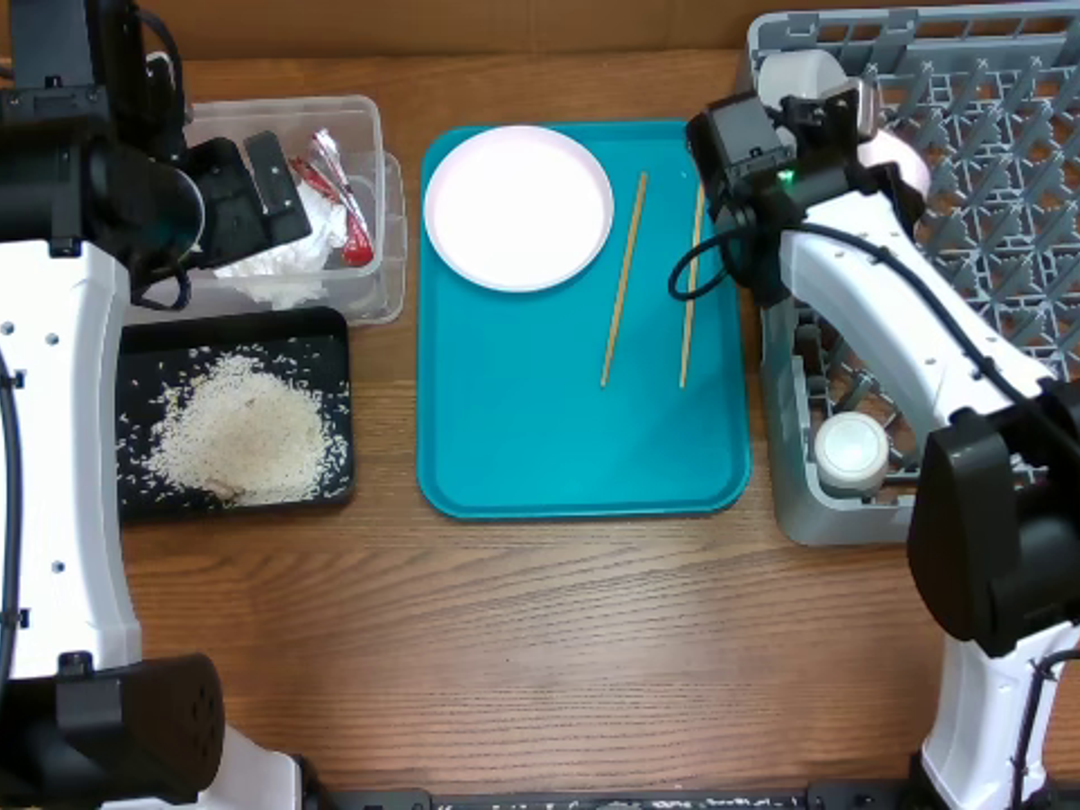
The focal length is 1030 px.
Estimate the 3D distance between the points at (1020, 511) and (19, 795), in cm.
49.0
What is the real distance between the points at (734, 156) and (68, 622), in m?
0.491
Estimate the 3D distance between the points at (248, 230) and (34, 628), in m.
0.285
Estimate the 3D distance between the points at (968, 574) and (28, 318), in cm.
43.6
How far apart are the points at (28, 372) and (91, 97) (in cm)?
15.0
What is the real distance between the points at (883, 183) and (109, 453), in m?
0.545
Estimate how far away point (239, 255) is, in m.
0.621
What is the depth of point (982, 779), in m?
0.631
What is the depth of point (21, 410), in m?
0.412
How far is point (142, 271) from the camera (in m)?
0.615
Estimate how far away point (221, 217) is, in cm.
61.0
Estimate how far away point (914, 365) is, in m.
0.524
